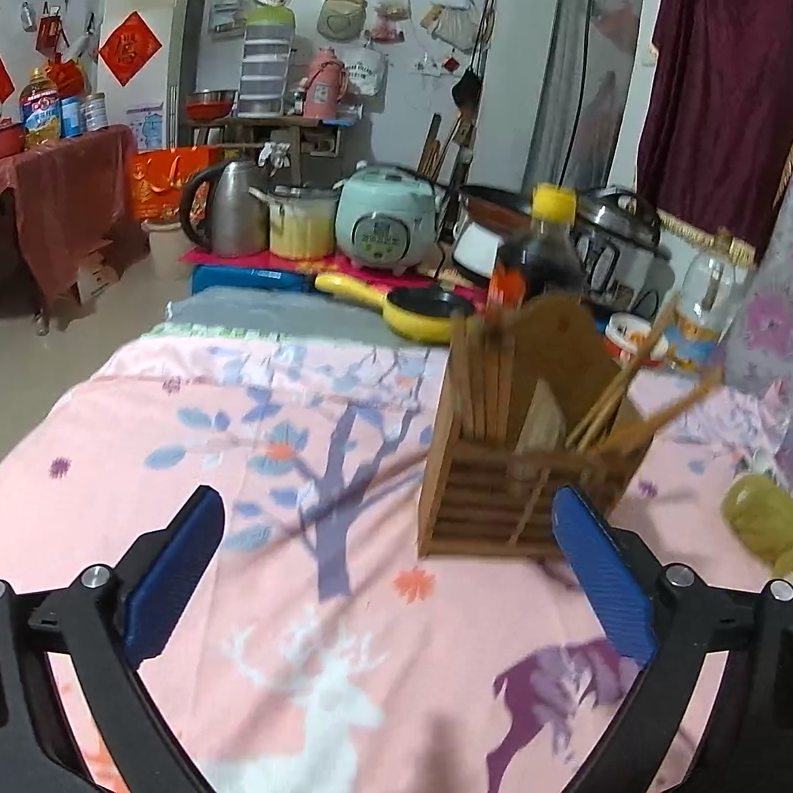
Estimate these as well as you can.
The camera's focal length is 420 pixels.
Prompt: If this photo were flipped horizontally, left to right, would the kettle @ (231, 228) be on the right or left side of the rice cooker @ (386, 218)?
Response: right

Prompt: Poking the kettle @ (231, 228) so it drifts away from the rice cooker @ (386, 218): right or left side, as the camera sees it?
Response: right

